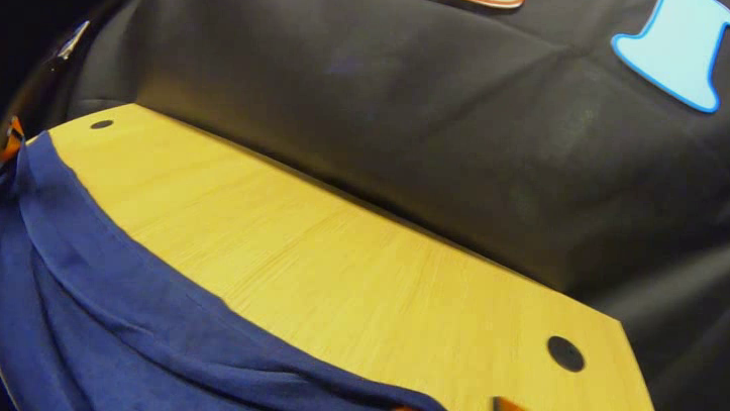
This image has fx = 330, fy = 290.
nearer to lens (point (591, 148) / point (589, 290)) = point (591, 148)
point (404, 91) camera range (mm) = 374
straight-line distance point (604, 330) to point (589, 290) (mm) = 79
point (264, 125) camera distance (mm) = 460
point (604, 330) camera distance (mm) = 333
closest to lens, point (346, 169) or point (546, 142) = point (546, 142)
